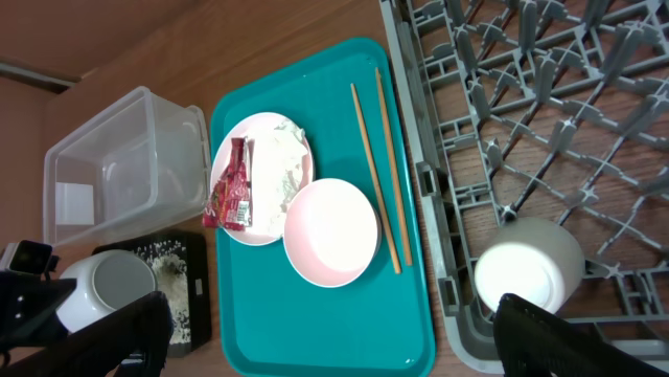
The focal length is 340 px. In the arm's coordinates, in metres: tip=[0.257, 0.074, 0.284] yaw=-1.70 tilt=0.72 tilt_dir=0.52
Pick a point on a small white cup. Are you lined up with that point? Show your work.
Small white cup: at (530, 265)
Where the gripper would land if lowered straight down: (449, 259)
Error right in the image: about 0.055 m
Error up in the image: about 0.000 m
Image right, in the arm's axes = (cos(yaw), sin(yaw)) = (cos(-1.70), sin(-1.70)) = (-0.129, -0.992)
Image up, in the arm's axes = (-sin(yaw), cos(yaw)) = (0.992, -0.129)
Move = error right * image right + error up * image up = 0.055 * (-0.129, -0.992) + 0.000 * (0.992, -0.129) = (-0.007, -0.055) m
New position = tip + move = (0.257, 0.074) + (-0.007, -0.055) = (0.250, 0.019) m
Distance to move = sqrt((-0.007)^2 + (-0.055)^2) = 0.055 m
Lined up (within 0.02 m)? 0.055 >= 0.02, so no
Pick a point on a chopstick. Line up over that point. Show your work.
Chopstick: at (359, 111)
Where the gripper would land if lowered straight down: (449, 259)
Error right in the image: about -0.117 m
Error up in the image: about 0.169 m
Image right, in the arm's axes = (cos(yaw), sin(yaw)) = (cos(-1.70), sin(-1.70)) = (-0.129, -0.992)
Image up, in the arm's axes = (-sin(yaw), cos(yaw)) = (0.992, -0.129)
Move = error right * image right + error up * image up = -0.117 * (-0.129, -0.992) + 0.169 * (0.992, -0.129) = (0.183, 0.094) m
New position = tip + move = (0.257, 0.074) + (0.183, 0.094) = (0.440, 0.168) m
Distance to move = sqrt(0.183^2 + 0.094^2) = 0.206 m
Already lined up (within 0.02 m)? 0.206 >= 0.02, so no
